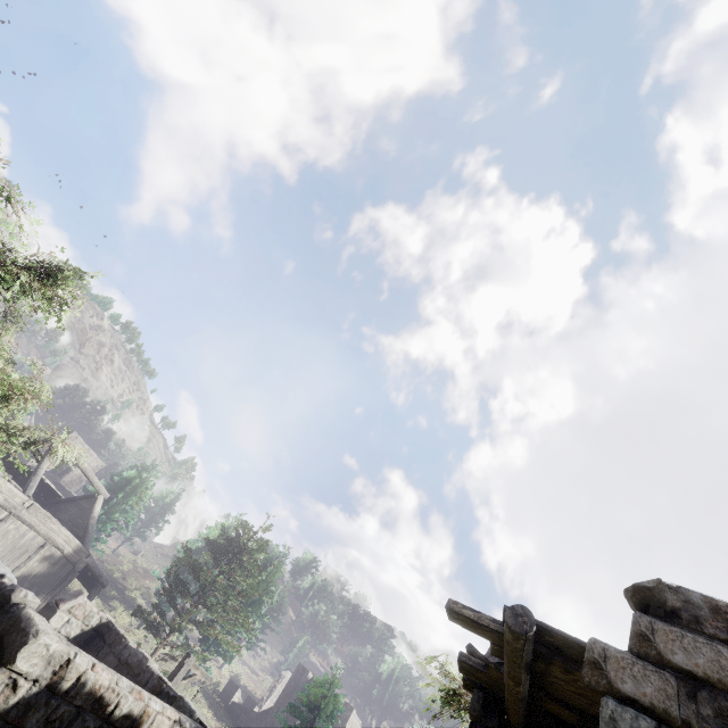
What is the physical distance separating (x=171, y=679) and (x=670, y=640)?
1442 centimetres

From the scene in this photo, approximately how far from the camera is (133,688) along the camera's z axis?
20.3 feet

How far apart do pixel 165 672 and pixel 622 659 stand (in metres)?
24.0

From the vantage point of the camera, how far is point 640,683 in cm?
307

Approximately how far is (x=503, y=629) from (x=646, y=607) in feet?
5.34

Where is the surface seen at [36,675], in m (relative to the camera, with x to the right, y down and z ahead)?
(-4.49, 4.27, 4.99)

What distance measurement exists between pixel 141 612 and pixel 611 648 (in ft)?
76.1

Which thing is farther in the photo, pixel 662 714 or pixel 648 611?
pixel 648 611

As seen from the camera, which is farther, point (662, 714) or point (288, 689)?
point (288, 689)

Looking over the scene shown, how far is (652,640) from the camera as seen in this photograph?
326 centimetres

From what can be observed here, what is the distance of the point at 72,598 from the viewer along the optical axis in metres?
10.1

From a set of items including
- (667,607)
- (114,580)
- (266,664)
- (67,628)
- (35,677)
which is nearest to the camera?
(667,607)

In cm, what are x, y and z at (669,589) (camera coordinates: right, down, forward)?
(293, 217, 349)

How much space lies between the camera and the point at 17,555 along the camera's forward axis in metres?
17.6

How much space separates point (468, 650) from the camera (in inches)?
261

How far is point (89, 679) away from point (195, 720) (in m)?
4.34

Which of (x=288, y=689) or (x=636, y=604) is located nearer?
(x=636, y=604)

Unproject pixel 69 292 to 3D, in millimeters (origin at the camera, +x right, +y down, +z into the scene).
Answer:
(-4456, -1077, 5516)

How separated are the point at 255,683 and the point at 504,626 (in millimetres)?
60552

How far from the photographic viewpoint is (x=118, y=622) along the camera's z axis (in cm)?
2977

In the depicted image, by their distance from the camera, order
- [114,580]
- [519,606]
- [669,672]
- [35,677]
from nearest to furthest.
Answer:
[669,672] < [519,606] < [35,677] < [114,580]

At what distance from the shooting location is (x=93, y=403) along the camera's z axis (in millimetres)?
75188

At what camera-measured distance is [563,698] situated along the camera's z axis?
4777 millimetres
